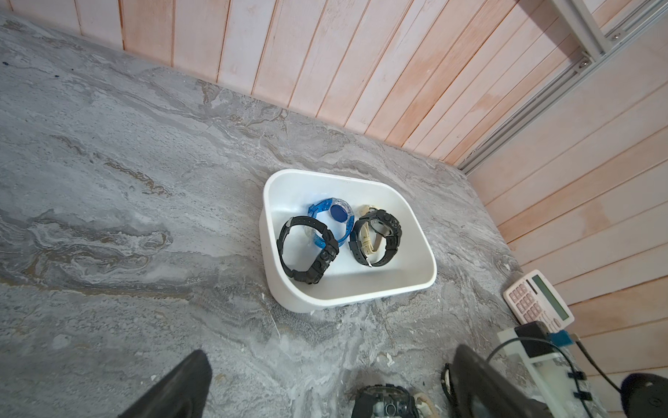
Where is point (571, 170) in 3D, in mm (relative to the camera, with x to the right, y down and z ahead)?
(579, -85, 613)

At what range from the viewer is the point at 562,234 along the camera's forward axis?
0.61 m

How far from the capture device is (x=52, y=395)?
0.536ft

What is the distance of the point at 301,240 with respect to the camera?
333 millimetres

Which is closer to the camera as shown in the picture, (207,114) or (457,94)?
(207,114)

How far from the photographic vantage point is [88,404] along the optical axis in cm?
16.9

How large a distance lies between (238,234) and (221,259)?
36 mm

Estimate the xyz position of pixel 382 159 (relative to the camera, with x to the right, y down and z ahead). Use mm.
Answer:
(110, -103, 566)

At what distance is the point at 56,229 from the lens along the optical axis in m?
0.21

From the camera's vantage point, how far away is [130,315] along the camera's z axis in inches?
8.14

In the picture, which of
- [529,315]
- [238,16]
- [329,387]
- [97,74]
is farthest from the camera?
[529,315]

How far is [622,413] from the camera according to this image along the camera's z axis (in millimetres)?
497

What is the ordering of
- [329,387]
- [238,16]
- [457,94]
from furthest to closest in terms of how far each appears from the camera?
[457,94] → [238,16] → [329,387]

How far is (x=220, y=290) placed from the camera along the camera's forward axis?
0.25 metres

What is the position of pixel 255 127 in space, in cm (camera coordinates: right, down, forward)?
(-13.2, -12.6, 41.6)

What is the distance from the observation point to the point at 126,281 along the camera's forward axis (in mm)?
219

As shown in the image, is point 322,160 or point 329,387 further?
point 322,160

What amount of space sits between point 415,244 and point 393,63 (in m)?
0.36

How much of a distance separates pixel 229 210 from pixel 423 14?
472mm

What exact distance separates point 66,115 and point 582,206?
94.3 cm

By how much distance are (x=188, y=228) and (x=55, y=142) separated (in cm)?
15.3

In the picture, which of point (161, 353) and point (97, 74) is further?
point (97, 74)

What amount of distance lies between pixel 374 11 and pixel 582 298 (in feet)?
2.40
